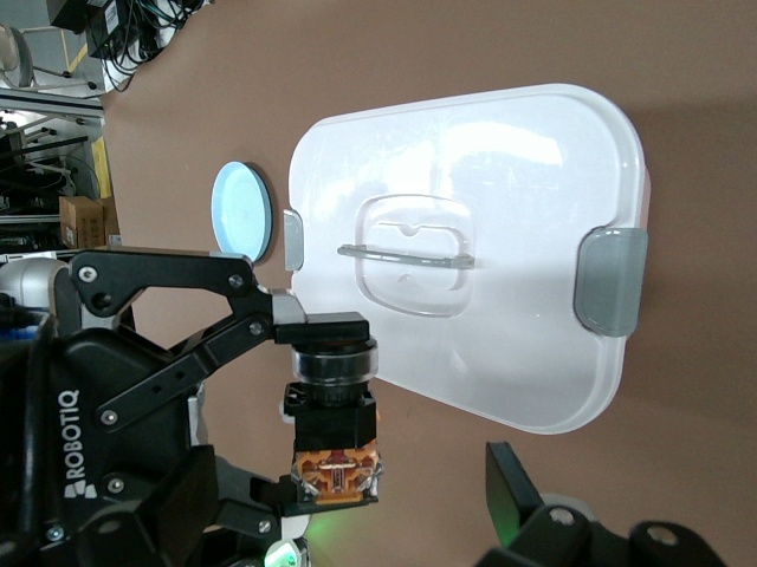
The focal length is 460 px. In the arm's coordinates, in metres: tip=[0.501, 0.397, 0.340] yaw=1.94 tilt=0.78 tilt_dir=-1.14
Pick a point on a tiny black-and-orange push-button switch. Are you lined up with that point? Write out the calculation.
Tiny black-and-orange push-button switch: pixel (335, 416)
Spot straight below the gripper: (563, 341)
Gap right in the picture ~ -0.020 m
Gap up in the picture ~ 0.004 m
Picture right, in the arm's axes = (cos(yaw), sin(yaw)) = (cos(1.94), sin(1.94)) = (-0.361, 0.933)
Picture up, in the arm's axes = (-sin(yaw), cos(yaw)) = (-0.933, -0.361)
Move = gap right * picture right + gap up * picture up = -0.020 * (-0.361, 0.933) + 0.004 * (-0.933, -0.361) = (0.003, -0.020) m
New position = tip + move = (0.501, 0.397) + (0.003, -0.020) = (0.504, 0.377) m
Length of the move = sqrt(0.003**2 + (-0.020)**2) = 0.02022 m
Lined up (within 0.02 m)? 0.02022 >= 0.02, so no
